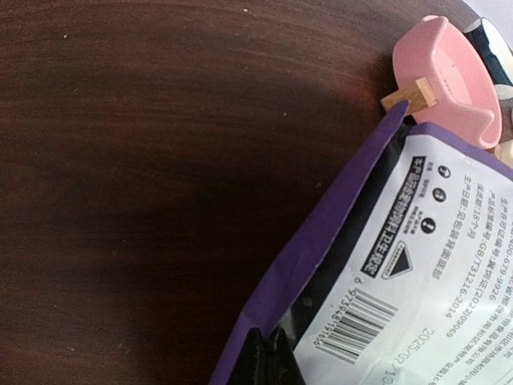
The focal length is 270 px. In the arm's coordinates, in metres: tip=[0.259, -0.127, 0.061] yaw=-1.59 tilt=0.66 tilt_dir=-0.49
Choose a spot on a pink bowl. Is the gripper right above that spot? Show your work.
Pink bowl: at (428, 44)
Going straight down, the gripper lands at: (234, 308)
Error right in the picture: about 0.118 m
Error up in the picture: about 0.171 m
Picture right, in the arm's axes = (cos(yaw), sin(yaw)) = (cos(-1.59), sin(-1.59)) = (-0.019, -1.000)
Picture up, in the arm's axes = (-sin(yaw), cos(yaw)) = (1.000, -0.019)
Move = error right * picture right + error up * picture up = 0.118 * (-0.019, -1.000) + 0.171 * (1.000, -0.019) = (0.169, -0.121) m
Target = tip + move = (0.259, -0.127) + (0.169, -0.121) = (0.428, -0.248) m
Distance to move = sqrt(0.169^2 + (-0.121)^2) = 0.208 m
Lined up (within 0.02 m)? 0.208 >= 0.02, so no
